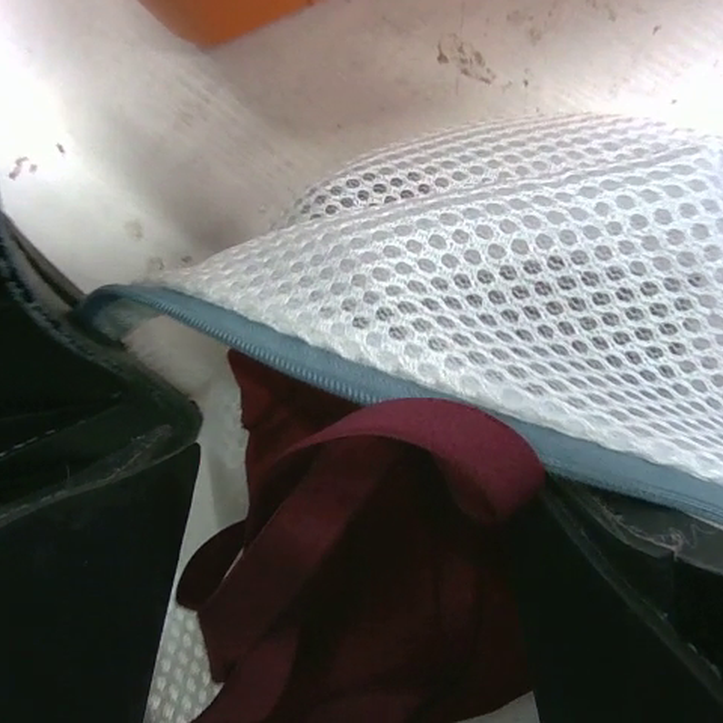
(1) Estimate the left/right move needed to align the gripper with the grey-blue zipper. Use m.
Solution: 0.049 to the left
(2) So how far away from us is the bag at pixel column 347, row 594 in this picture (m)? Leave out the unit.
Solution: 0.146
(3) How much approach distance remains between the fingertips and the grey-blue zipper (m)? Leave out the unit.
Solution: 0.019
